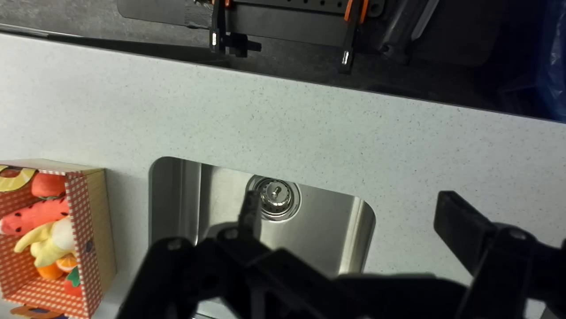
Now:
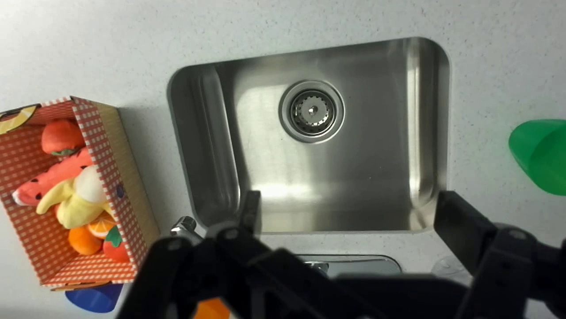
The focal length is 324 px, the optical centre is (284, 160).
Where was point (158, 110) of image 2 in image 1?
[139, 181]
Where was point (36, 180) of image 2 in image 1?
[19, 214]
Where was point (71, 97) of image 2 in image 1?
[66, 172]
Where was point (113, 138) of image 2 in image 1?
[94, 199]
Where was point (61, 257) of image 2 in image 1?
[25, 276]
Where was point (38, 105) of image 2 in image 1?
[36, 171]
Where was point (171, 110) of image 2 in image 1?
[149, 184]
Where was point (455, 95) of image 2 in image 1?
[374, 245]
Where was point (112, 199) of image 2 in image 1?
[80, 255]
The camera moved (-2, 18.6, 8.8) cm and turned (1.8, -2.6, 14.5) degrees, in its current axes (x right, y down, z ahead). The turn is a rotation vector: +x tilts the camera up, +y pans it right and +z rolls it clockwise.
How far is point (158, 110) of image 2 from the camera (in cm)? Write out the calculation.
Match in image 1: (139, 181)
Lens distortion: small
Without the rotation = (139, 181) rotated by (-1.8, 2.6, -14.5) degrees = (167, 224)
Disparity in y = 224 - 110 = 114 px
Pixels from centre = 224 - 160 = 64 px
Depth = (focal length × move down - pixels from centre × move ahead) / disparity = (324 × 18.6 - 64 × 8.8) / 114 = (6026.4 - 563.2) / 114 = 5463.2 / 114 = 47.9 cm
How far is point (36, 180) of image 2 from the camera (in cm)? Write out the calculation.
Match in image 1: (19, 214)
Lens distortion: small
Without the rotation = (19, 214) rotated by (-1.8, 2.6, -14.5) degrees = (63, 284)
Disparity in y = 284 - 180 = 104 px
Pixels from centre = 284 - 160 = 124 px
Depth = (focal length × move down - pixels from centre × move ahead) / disparity = (324 × 18.6 - 124 × 8.8) / 104 = (6026.4 - 1091.2) / 104 = 4935.2 / 104 = 47.5 cm
